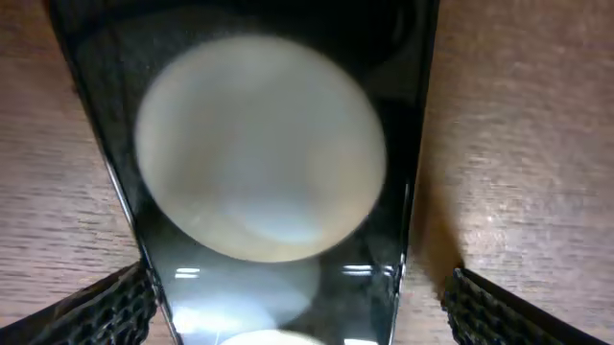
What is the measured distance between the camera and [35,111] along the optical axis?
76 millimetres

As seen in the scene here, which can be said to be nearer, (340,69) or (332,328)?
(340,69)

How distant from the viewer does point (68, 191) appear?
86mm

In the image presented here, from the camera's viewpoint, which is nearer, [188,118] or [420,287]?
[188,118]

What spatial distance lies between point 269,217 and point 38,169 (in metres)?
0.064

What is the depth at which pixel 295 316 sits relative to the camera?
0.329 feet

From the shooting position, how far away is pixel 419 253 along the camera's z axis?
93mm

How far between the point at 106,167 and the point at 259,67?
0.051 meters

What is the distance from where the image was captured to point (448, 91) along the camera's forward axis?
7.2 cm

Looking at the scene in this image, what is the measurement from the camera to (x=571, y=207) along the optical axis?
0.281ft

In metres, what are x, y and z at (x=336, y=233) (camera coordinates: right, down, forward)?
(0.008, 0.016, 0.085)

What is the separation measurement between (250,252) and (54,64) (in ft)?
0.214

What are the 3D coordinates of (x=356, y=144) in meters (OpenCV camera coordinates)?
(0.011, -0.007, 0.074)

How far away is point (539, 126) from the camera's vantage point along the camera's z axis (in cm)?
7.5

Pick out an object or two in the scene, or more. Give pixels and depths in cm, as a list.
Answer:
- table (537, 144): 7.8 cm
- phone (277, 192): 7.8 cm

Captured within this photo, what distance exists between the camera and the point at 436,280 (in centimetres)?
9.8

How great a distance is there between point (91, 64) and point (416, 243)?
0.095 metres
